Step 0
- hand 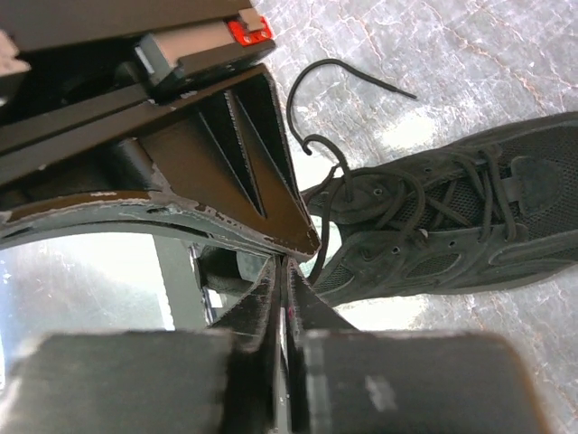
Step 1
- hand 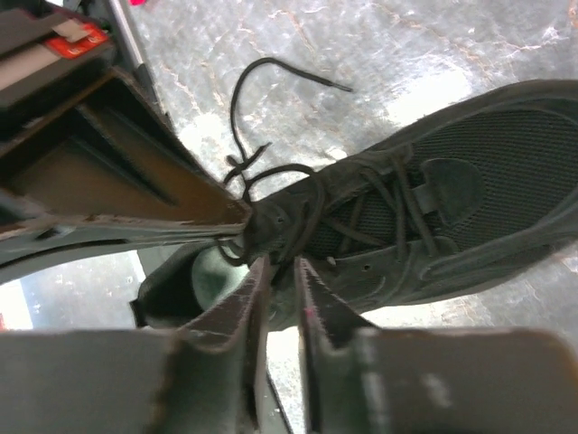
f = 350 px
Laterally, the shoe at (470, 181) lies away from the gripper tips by 3.1 inches to the right.
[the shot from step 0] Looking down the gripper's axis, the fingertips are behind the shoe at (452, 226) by 1.4 inches.
